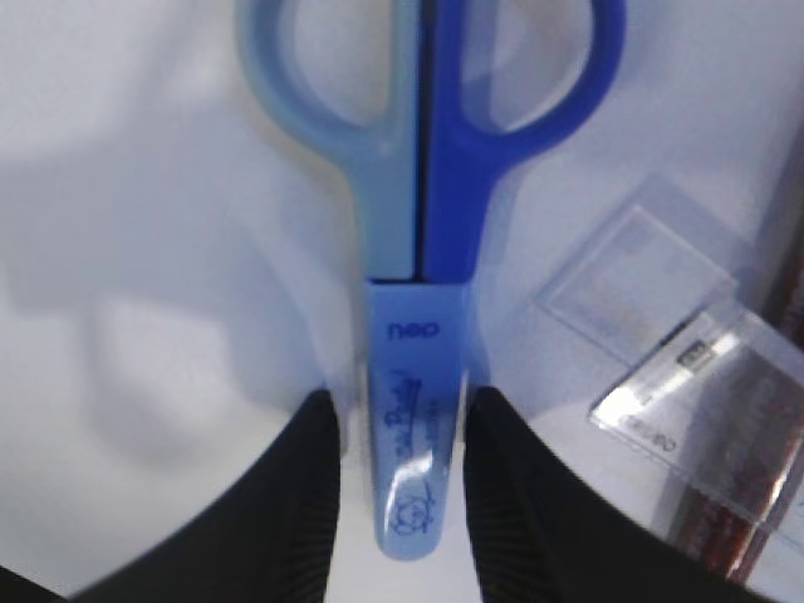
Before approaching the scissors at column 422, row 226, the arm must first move 0 cm to the right and 4 cm up.
